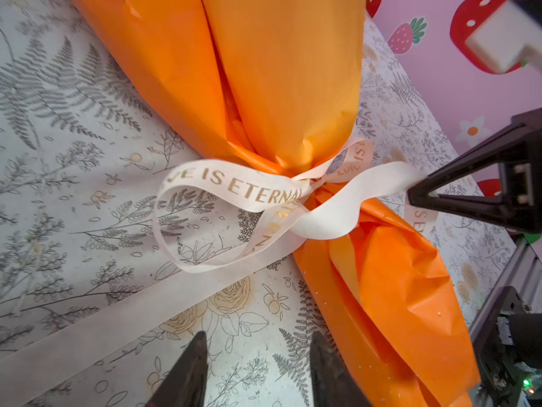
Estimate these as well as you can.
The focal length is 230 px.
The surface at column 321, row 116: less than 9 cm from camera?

No.

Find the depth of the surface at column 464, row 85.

About 55.8 cm.

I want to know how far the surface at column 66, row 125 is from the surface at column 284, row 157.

About 17.1 cm.

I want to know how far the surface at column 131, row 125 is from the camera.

About 19.5 cm.

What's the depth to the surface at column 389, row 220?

About 19.5 cm.

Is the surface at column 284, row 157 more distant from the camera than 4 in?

Yes.

